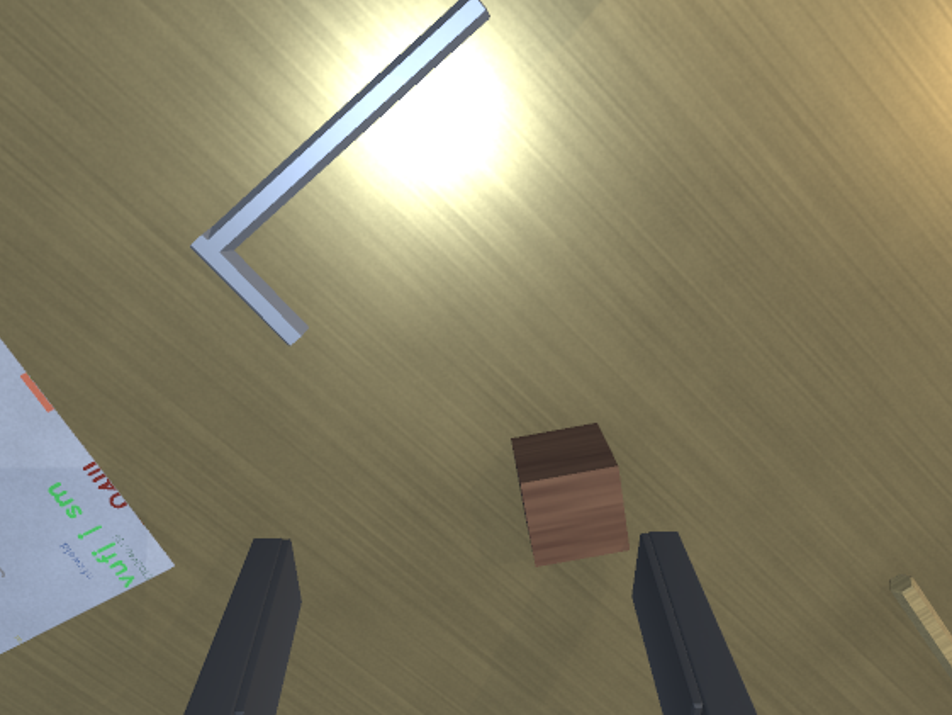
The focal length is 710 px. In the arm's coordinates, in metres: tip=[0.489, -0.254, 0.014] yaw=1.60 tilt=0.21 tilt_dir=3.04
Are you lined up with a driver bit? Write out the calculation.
Driver bit: pixel (942, 646)
Spot straight below the gripper: (463, 515)
Offset right in the picture ≈ 0.107 m
Offset up in the picture ≈ -0.035 m
Picture right, in the arm's axes = (cos(yaw), sin(yaw)) = (cos(1.60), sin(1.60)) = (-0.029, 1.000)
Picture up, in the arm's axes = (-sin(yaw), cos(yaw)) = (-1.000, -0.029)
Move = offset right × picture right + offset up × picture up = 0.107 × (-0.029, 1.000) + (-0.035) × (-1.000, -0.029) = (0.032, 0.108) m
Target = tip + move = (0.489, -0.254) + (0.032, 0.108) = (0.521, -0.146) m
Distance to move = √(0.032² + 0.108²) = 0.113 m
Lined up (within 0.02 m)? 0.113 ≥ 0.02, so no
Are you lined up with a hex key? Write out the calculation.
Hex key: pixel (321, 155)
Spot straight below the gripper: (463, 515)
Offset right in the picture ≈ -0.024 m
Offset up in the picture ≈ 0.076 m
Picture right, in the arm's axes = (cos(yaw), sin(yaw)) = (cos(1.60), sin(1.60)) = (-0.029, 1.000)
Picture up, in the arm's axes = (-sin(yaw), cos(yaw)) = (-1.000, -0.029)
Move = offset right × picture right + offset up × picture up = -0.024 × (-0.029, 1.000) + 0.076 × (-1.000, -0.029) = (-0.075, -0.026) m
Target = tip + move = (0.489, -0.254) + (-0.075, -0.026) = (0.414, -0.280) m
Distance to move = √((-0.075)² + (-0.026)²) = 0.079 m
Lined up (within 0.02 m)? 0.079 ≥ 0.02, so no
